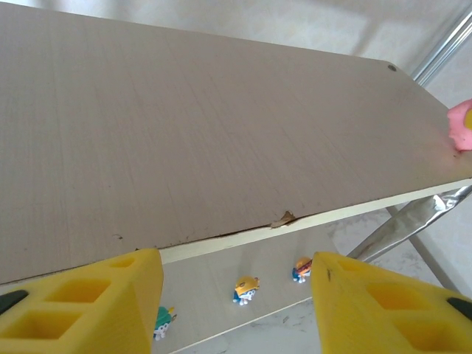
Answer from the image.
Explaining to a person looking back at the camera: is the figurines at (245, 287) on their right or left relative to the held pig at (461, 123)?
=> Right
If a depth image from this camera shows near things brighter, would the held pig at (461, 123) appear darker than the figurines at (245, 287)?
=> No
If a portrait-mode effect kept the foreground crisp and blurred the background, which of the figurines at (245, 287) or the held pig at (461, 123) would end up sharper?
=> The held pig
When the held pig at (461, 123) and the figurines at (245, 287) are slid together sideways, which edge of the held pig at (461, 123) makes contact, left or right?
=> Left
